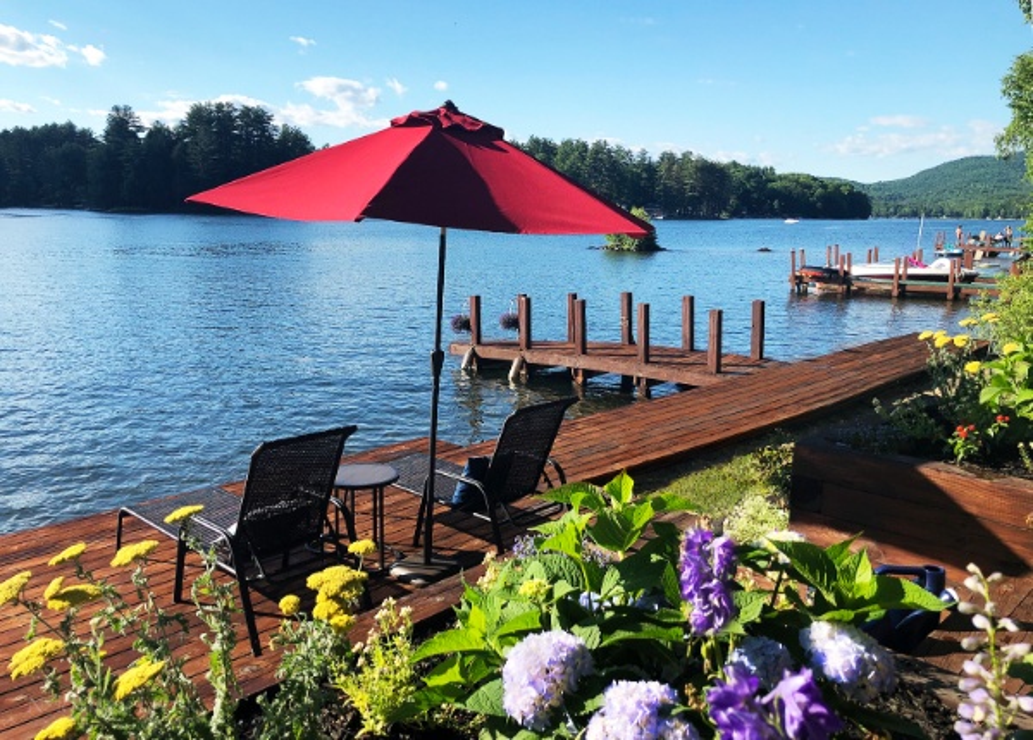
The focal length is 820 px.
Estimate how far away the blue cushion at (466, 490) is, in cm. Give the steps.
Endpoints: (474, 457), (465, 511)
Real size: about 32.5 cm
Size in the image = sqrt((474 - 465)^2 + (511 - 457)^2) = 55 px
Depth = focal length * real size / size in the image = 820 * 32.5 / 55 = 484.5 cm
